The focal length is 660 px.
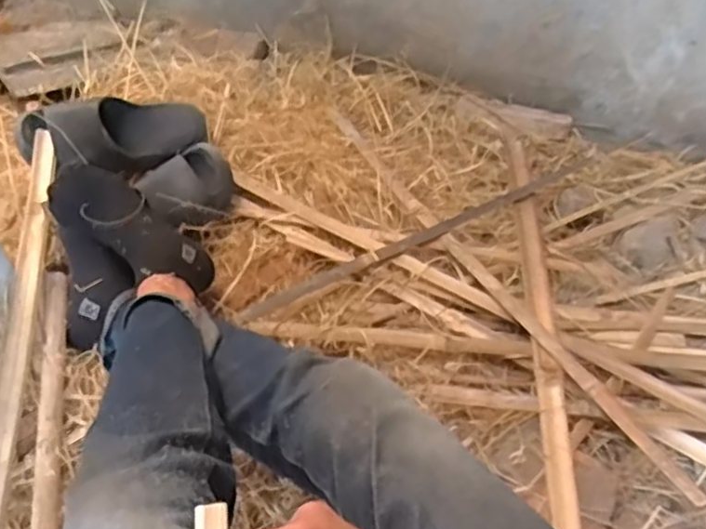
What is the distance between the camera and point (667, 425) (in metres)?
0.843

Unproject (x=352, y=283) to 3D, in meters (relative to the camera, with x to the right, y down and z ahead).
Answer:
(-0.001, 0.027, 0.939)

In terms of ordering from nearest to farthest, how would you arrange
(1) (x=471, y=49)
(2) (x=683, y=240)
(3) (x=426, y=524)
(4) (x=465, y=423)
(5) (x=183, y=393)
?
(3) (x=426, y=524) → (5) (x=183, y=393) → (4) (x=465, y=423) → (2) (x=683, y=240) → (1) (x=471, y=49)

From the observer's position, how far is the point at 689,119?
1142 millimetres

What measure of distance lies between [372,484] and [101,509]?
0.702 ft

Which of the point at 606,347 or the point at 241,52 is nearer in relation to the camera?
the point at 606,347

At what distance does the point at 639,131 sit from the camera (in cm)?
118.5

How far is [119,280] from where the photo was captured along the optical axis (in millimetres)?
900

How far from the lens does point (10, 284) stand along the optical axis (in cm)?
90.3

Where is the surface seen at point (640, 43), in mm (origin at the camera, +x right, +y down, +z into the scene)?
(475, -366, 1087)

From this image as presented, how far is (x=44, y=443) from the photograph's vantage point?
799mm

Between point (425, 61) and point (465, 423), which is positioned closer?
point (465, 423)

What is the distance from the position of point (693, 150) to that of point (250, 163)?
0.775 m

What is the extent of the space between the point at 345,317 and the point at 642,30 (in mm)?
677

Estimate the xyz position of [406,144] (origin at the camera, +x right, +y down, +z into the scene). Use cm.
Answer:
(9.4, -20.9, 114.9)

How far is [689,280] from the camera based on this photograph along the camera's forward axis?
1018mm

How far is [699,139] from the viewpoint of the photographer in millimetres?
1172

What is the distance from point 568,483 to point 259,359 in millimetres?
388

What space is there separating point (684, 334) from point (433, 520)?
605mm

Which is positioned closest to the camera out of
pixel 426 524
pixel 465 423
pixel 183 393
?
pixel 426 524

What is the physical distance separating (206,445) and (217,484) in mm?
45

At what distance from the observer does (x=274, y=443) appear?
663mm

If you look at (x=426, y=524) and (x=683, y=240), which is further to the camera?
(x=683, y=240)
